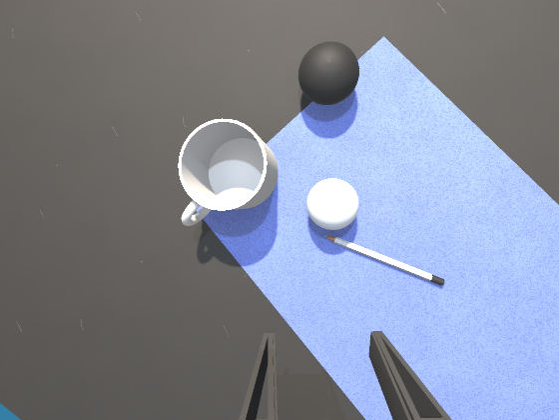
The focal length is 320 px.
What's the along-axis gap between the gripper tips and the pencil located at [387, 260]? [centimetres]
23.7 centimetres

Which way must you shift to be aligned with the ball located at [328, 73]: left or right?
Right

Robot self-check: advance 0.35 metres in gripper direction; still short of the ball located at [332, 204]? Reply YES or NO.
NO

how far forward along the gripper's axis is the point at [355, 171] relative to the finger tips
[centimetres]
28.4 centimetres

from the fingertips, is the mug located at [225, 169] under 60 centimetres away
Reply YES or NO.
YES

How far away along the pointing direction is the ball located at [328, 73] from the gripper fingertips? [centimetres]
26.2 centimetres

